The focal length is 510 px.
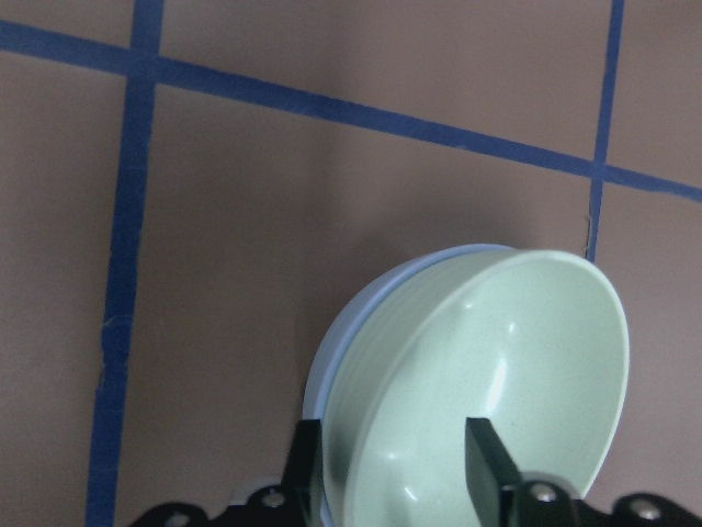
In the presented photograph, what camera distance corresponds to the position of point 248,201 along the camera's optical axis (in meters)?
0.21

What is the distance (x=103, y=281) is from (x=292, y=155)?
0.09 meters

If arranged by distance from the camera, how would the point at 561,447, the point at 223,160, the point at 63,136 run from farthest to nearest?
the point at 561,447 > the point at 223,160 > the point at 63,136

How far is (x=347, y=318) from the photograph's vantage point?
0.19 metres

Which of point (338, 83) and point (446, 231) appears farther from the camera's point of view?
point (446, 231)

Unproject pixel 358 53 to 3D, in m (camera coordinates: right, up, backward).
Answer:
(0.002, 0.093, -0.222)

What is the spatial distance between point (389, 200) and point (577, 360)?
0.11 metres

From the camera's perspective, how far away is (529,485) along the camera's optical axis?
114mm

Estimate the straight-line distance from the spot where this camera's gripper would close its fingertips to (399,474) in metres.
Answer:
0.08

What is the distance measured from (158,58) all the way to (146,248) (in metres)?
0.07

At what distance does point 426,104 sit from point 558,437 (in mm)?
165

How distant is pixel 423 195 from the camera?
0.24m

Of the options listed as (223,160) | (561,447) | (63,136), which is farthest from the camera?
(561,447)

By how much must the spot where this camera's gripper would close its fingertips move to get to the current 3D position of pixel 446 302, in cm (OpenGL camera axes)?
(1.8, 4.5, -0.5)

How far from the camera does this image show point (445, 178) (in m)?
0.25

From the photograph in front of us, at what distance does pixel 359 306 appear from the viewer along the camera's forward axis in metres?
0.19

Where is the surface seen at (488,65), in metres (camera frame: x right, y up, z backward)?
(0.067, 0.099, -0.252)

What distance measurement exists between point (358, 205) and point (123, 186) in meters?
0.10

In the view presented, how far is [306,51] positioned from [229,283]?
0.10m

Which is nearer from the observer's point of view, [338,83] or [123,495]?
[123,495]

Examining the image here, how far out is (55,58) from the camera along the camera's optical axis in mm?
175

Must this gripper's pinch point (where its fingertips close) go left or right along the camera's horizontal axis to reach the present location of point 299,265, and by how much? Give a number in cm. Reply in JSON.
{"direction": "left", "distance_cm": 3.5}

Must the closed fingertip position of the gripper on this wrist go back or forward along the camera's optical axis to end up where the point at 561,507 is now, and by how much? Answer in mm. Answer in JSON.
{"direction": "back", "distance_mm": 55}

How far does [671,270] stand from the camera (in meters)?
0.33

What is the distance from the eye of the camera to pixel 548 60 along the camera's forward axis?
26.8 centimetres

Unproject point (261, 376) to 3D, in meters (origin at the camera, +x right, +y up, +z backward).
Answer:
(-0.039, -0.046, -0.214)
